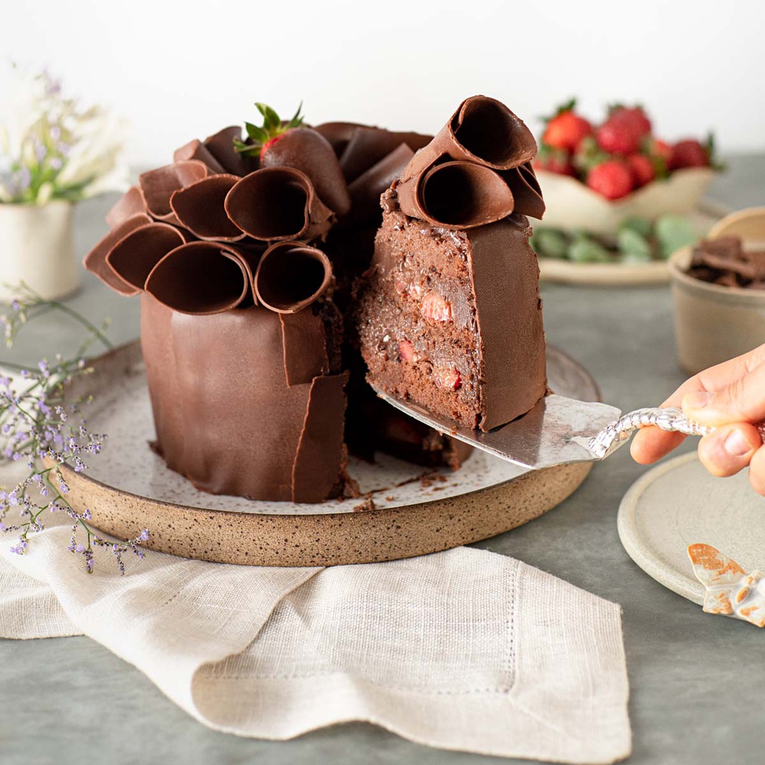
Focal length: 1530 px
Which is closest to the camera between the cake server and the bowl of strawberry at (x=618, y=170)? The cake server.
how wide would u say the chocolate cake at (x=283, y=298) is About 19.7 cm.
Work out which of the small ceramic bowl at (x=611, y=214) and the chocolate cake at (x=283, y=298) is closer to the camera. Going with the chocolate cake.
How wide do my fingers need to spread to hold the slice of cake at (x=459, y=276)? Just about 8.0 cm.
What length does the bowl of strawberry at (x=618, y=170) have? It measures roughly 14.7 cm.
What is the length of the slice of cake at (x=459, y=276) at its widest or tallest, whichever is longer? I make the slice of cake at (x=459, y=276) about 15.2 cm.
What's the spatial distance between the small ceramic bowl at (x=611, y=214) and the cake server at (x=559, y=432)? Best guess: 49.8 cm.
